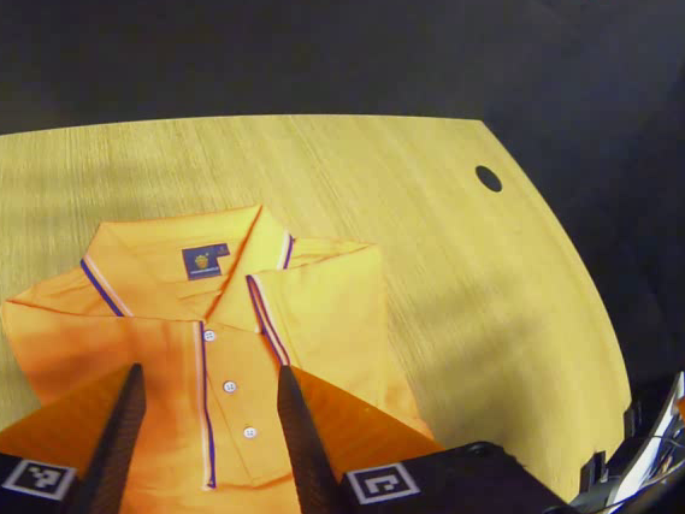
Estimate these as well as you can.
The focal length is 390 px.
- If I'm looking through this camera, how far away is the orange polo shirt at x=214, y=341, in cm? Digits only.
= 27.7
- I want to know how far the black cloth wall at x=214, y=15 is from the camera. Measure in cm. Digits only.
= 25.1
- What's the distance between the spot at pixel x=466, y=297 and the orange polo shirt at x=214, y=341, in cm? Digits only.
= 28.2
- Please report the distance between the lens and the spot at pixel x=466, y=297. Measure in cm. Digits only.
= 42.7
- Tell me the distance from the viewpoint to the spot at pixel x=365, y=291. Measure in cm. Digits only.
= 36.7
